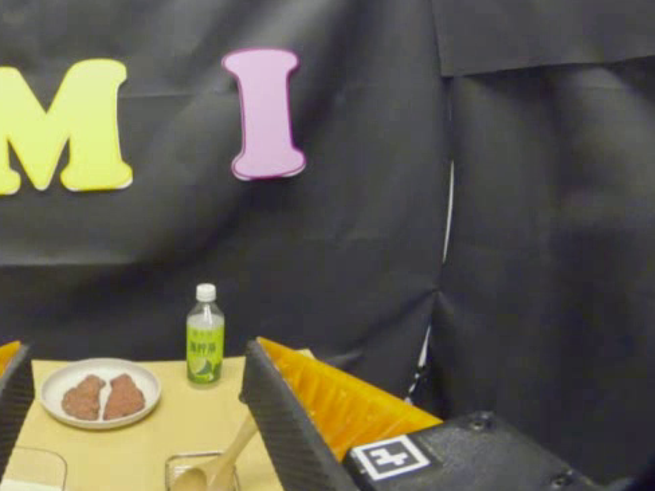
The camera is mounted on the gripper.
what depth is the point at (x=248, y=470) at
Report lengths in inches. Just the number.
20.4
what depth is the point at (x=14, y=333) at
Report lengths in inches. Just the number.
29.5
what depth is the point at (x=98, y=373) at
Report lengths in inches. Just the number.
26.0
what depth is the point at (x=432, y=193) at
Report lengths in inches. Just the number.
41.1
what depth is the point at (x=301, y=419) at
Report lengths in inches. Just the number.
4.1
